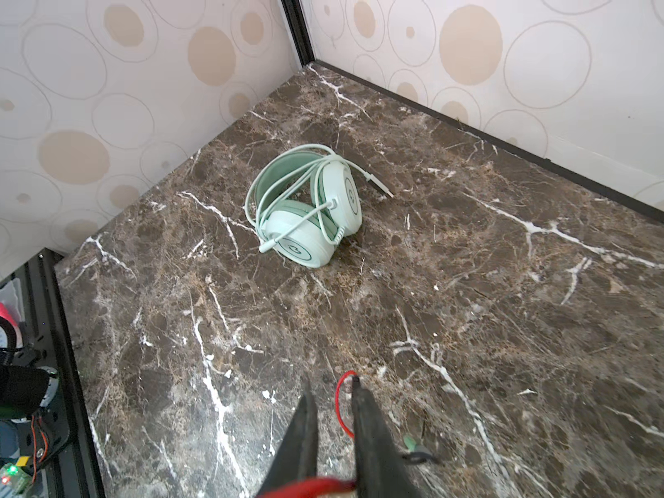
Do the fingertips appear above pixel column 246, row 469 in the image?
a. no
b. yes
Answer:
b
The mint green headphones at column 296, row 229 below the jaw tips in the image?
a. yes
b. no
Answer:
b
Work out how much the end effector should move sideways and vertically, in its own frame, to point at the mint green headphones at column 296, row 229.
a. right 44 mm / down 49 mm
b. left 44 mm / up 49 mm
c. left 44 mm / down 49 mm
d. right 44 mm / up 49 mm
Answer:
c
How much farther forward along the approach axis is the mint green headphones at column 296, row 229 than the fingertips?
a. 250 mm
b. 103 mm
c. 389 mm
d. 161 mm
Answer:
a
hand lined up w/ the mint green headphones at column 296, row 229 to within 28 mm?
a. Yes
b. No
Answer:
b
